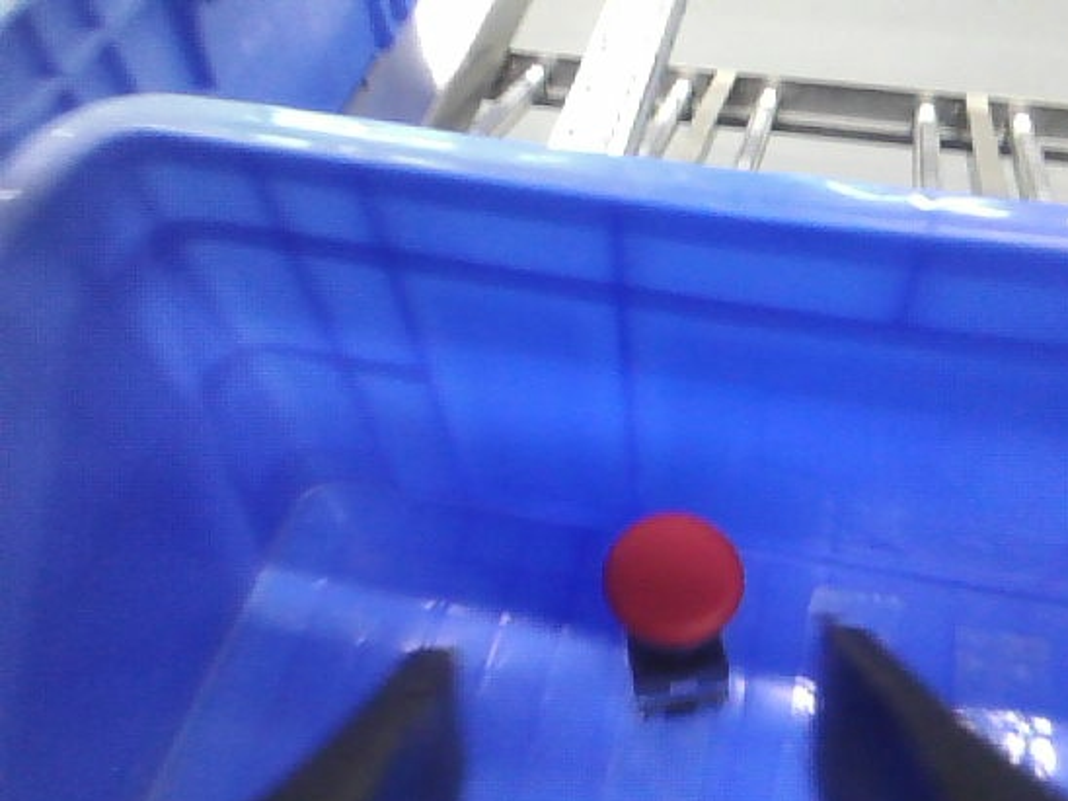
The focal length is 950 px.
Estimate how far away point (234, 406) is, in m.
0.295
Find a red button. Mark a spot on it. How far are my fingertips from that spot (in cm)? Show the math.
Where the fingertips would meet: at (636, 706), depth ~ 11.7 cm
Red button: at (673, 575), depth ~ 24.6 cm
Ahead = object depth - fingertip depth = 24.6 - 11.7 = 12.9 cm
Right of the fingertips ~ 1.0 cm
Down from the fingertips ~ 0.1 cm
Straight-line distance = sqrt(ahead**2 + right**2 + down**2) = sqrt(12.9**2 + 1.0**2 + 0.1**2) = 12.9 cm
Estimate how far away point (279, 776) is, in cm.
29.0
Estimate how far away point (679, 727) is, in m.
0.295
